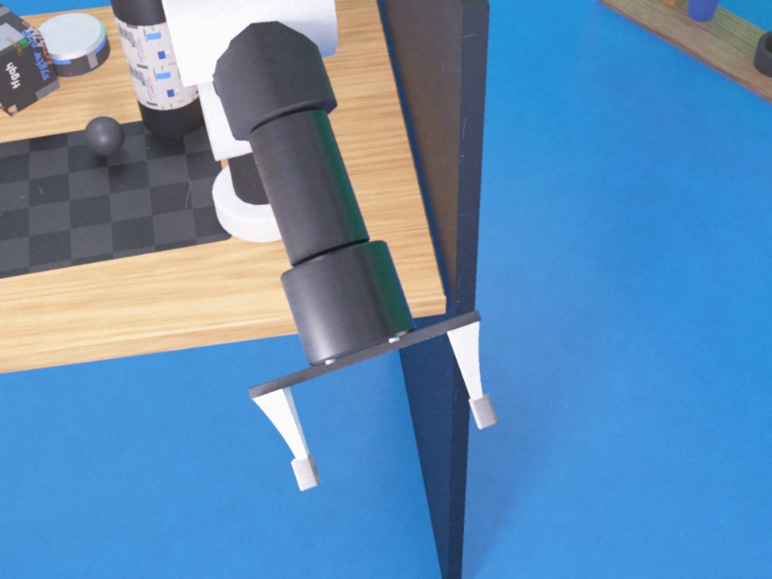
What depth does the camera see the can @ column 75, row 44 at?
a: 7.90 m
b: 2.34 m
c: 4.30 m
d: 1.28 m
d: 1.28 m

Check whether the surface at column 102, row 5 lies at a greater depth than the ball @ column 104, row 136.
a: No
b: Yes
b: Yes

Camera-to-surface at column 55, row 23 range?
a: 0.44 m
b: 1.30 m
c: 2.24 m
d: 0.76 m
b: 1.30 m

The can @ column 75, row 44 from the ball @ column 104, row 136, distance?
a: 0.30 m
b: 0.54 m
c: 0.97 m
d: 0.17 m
d: 0.17 m

